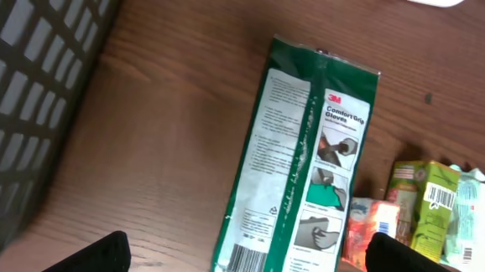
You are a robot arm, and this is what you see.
With respect to the gripper tips, the lateral displacement of the green packet is 5.8cm right.
In the gripper's forward direction, the gap from the tips to the green packet measures 18.7cm.
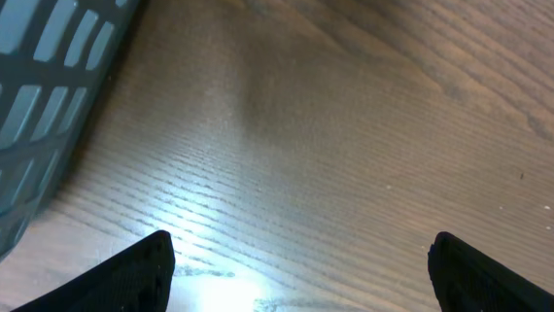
With respect to the gripper tips, the lateral displacement of the gray basket at pixel (30, 79) is 9.9cm left.
In the gripper's forward direction, the gap from the tips to the gray basket at pixel (30, 79) measures 4.2cm.
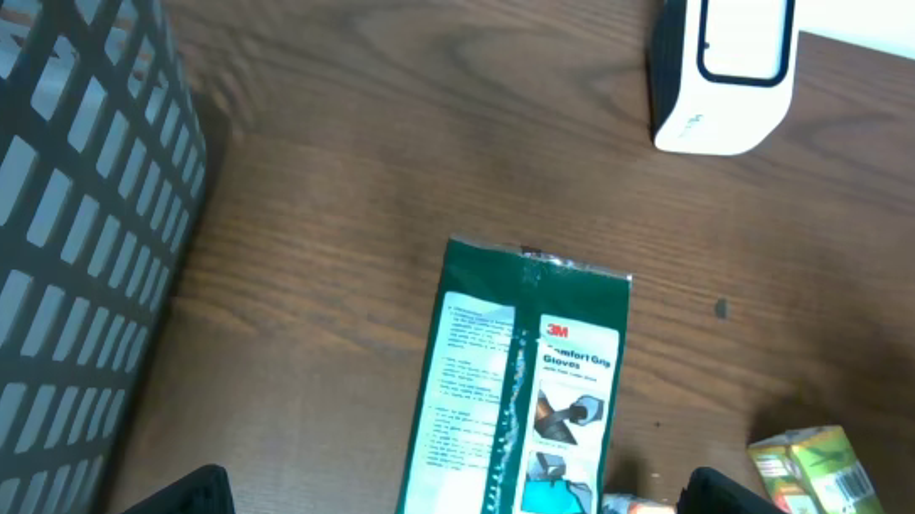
With respect to the gripper tips, the lateral displacement of the carton at pixel (828, 489) is 23.7cm right.
In the gripper's forward direction, the gap from the tips to the carton at pixel (828, 489) measures 18.5cm.
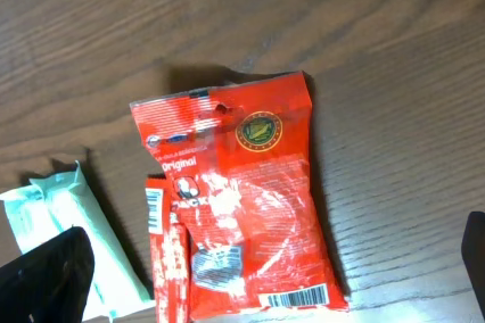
With respect to the gripper tips, the lateral displacement of the red packet is 1.6cm left.
In the gripper's forward direction, the gap from the tips to the red packet measures 11.3cm.
